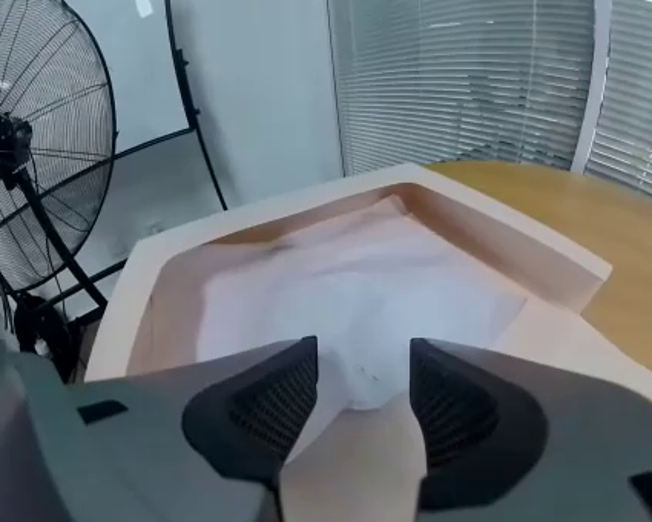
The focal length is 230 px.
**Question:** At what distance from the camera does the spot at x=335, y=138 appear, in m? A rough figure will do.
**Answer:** 1.23 m.

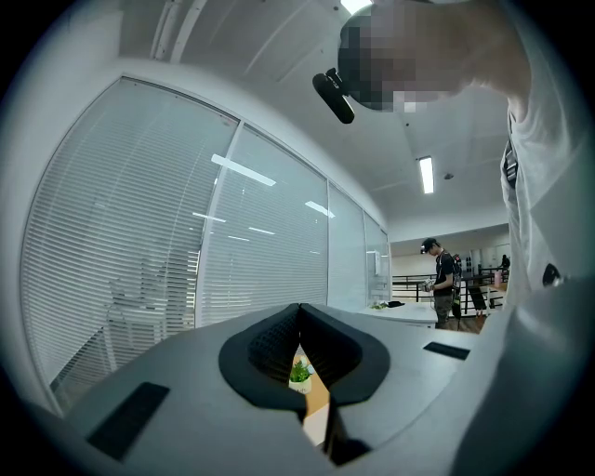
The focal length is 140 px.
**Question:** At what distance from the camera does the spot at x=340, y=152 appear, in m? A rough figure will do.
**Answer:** 2.29 m.

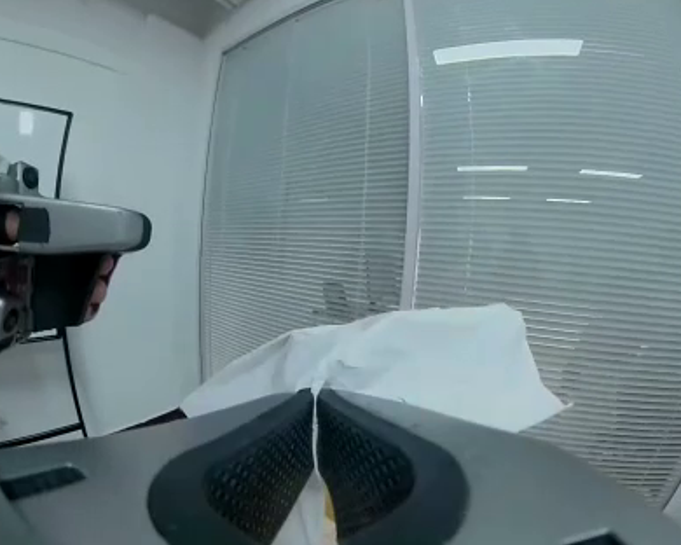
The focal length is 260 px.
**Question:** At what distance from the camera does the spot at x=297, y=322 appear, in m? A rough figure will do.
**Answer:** 1.01 m.

